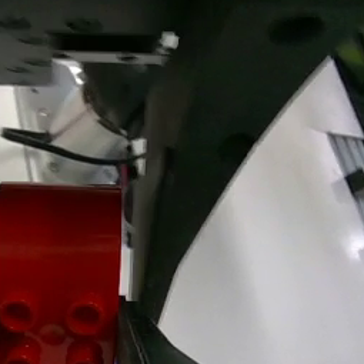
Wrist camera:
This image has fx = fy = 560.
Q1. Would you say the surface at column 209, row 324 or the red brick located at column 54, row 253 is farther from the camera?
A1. surface at column 209, row 324

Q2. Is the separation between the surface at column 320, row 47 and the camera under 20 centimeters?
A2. Yes

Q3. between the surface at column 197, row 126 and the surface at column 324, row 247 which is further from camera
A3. surface at column 324, row 247

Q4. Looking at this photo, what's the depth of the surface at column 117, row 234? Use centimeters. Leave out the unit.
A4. 13.3

